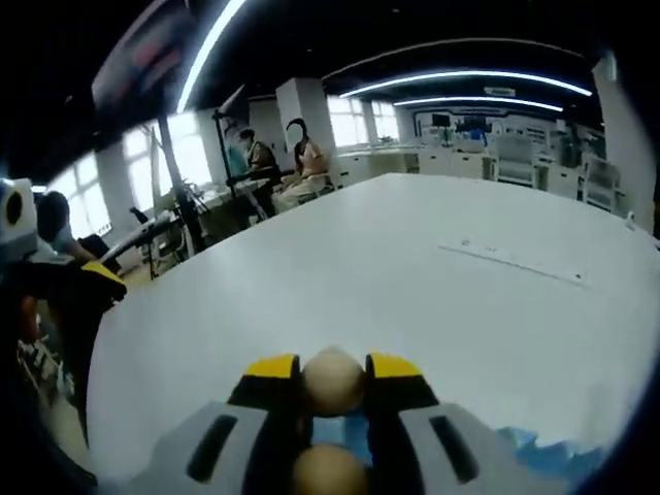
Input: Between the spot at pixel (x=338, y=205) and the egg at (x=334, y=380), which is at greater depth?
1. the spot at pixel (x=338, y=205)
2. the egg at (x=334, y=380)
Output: 1.
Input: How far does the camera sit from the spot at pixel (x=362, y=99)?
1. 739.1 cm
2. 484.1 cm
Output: 2.
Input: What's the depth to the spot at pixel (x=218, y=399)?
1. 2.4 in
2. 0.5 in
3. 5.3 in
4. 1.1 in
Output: 3.
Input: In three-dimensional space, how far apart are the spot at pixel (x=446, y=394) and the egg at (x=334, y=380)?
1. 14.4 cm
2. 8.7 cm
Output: 2.
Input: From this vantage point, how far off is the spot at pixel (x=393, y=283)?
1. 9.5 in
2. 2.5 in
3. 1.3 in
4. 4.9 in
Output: 1.
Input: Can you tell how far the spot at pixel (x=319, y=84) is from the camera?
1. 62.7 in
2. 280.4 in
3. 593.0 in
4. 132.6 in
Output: 4.
